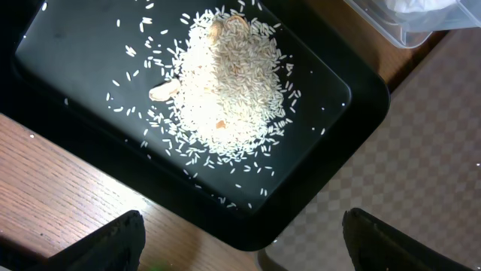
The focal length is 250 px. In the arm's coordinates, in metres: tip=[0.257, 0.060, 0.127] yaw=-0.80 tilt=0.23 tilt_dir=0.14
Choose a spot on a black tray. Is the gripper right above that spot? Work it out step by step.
Black tray: pixel (71, 59)
Spot straight below the gripper: (221, 134)
Offset right in the image ≈ -0.119 m
Offset up in the image ≈ 0.064 m
Image right, in the arm's axes = (cos(yaw), sin(yaw)) = (cos(-0.80), sin(-0.80)) = (0.697, -0.717)
Image up, in the arm's axes = (-sin(yaw), cos(yaw)) = (0.717, 0.697)
Move = offset right * image right + offset up * image up = -0.119 * (0.697, -0.717) + 0.064 * (0.717, 0.697) = (-0.037, 0.130) m
Target = tip + move = (0.257, 0.060) + (-0.037, 0.130) = (0.220, 0.190) m
Length of the move = sqrt((-0.037)^2 + 0.130^2) = 0.135 m
Lined up (within 0.02 m)? 0.135 >= 0.02, so no
